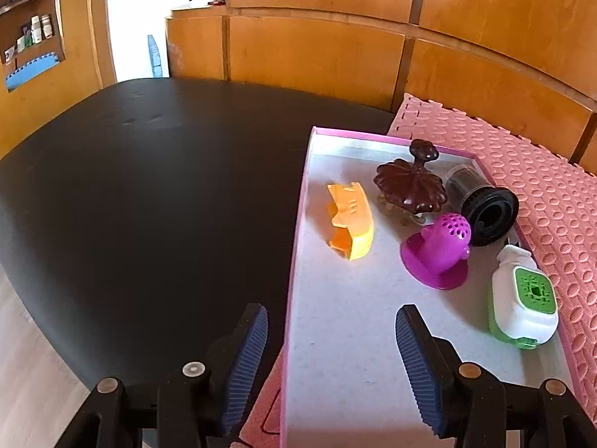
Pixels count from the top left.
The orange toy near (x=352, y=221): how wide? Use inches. 1.2 in or so.
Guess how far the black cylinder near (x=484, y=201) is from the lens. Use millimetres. About 219 mm from the camera.
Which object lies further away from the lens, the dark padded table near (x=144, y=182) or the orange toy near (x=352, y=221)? It's the dark padded table.
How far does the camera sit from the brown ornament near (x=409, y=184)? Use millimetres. It's roughly 238 mm from the lens.
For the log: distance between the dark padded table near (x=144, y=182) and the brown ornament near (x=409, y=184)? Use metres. About 0.299 m apart.
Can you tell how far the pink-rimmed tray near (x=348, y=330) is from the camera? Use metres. Around 0.180 m.
